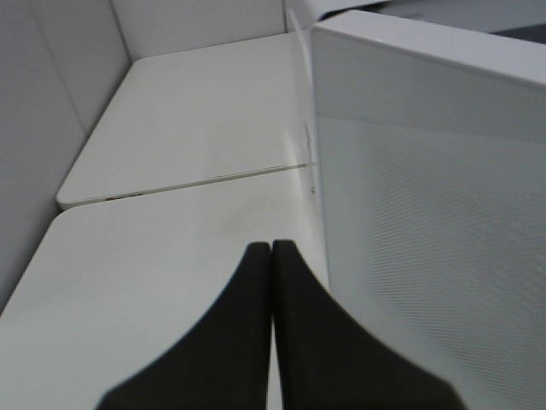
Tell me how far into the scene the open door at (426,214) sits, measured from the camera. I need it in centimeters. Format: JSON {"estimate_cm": 23.4}
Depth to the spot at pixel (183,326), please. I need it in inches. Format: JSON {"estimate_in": 16.0}
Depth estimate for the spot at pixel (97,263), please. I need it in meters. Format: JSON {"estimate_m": 0.503}
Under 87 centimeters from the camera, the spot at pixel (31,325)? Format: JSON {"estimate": true}
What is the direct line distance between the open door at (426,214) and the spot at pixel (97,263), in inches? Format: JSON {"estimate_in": 15.9}
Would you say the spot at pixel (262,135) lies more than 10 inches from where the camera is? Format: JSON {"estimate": true}
